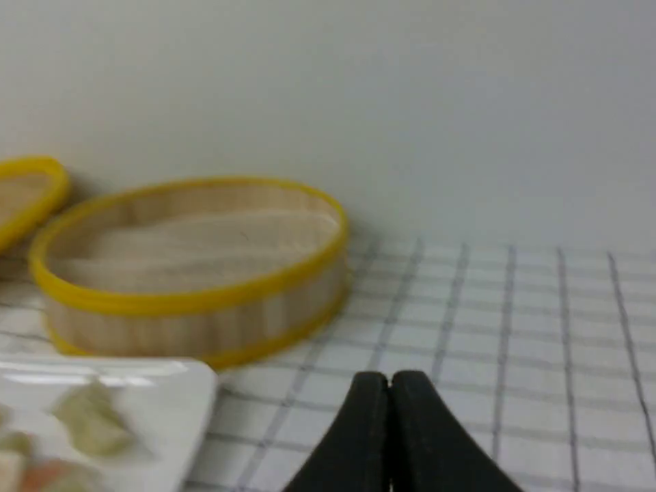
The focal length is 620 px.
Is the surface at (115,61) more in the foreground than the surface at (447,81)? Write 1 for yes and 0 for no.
0
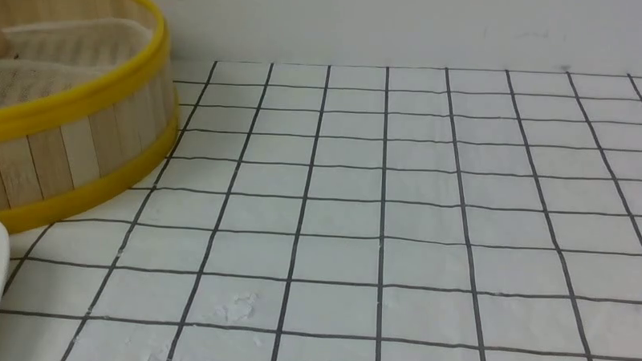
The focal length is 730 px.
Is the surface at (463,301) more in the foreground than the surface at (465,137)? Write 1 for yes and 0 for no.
1
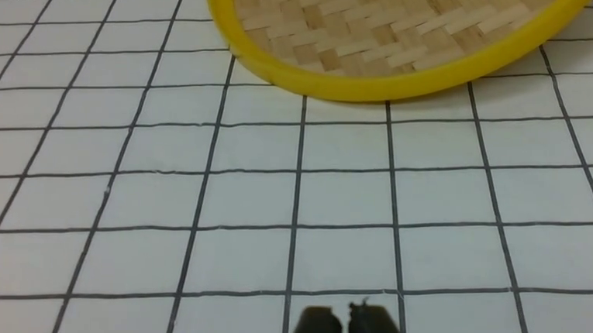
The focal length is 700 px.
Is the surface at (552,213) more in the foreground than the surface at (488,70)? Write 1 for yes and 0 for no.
1
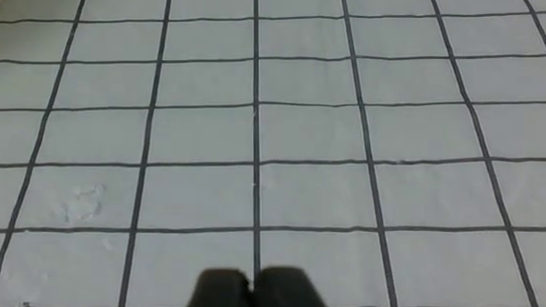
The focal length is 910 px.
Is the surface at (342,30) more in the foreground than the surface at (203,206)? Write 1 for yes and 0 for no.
0
